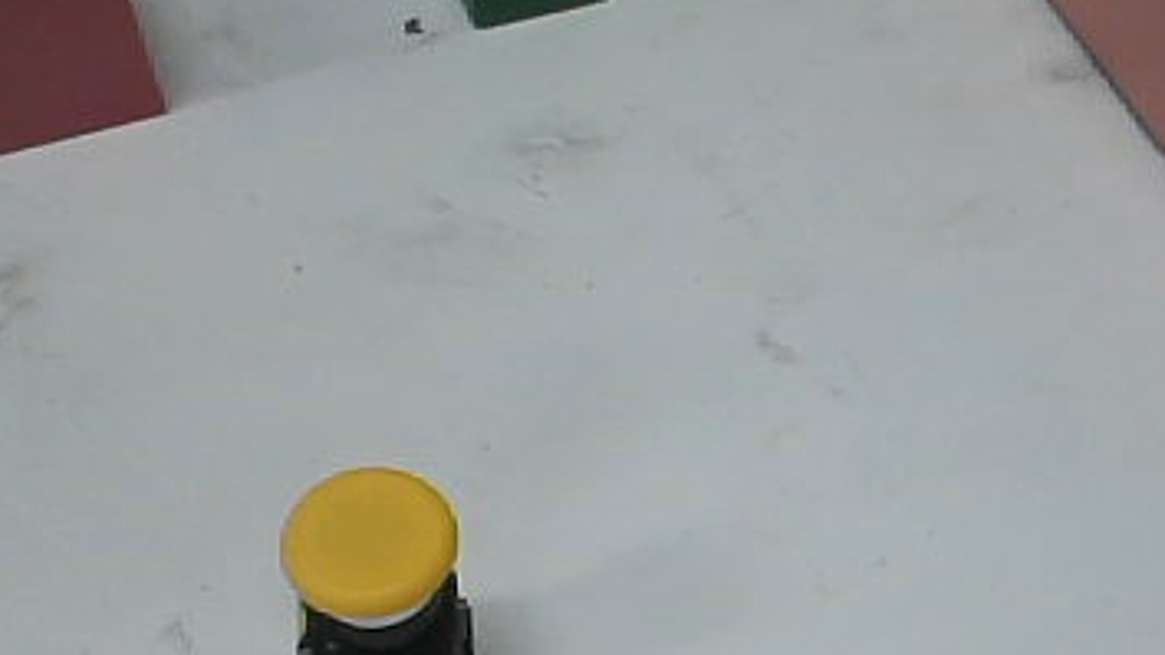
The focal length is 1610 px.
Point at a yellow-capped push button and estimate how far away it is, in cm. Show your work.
Location: (370, 544)
Edge pixels: (281, 546), (455, 546)
Size in pixels = 455 - 281 = 174 px
True size ≈ 3.7 cm
Distance = focal length · true size / size in pixels = 1610 · 3.7 / 174 = 34.2 cm
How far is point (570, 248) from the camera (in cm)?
49.5
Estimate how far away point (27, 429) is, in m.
0.448
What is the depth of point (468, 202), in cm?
50.2
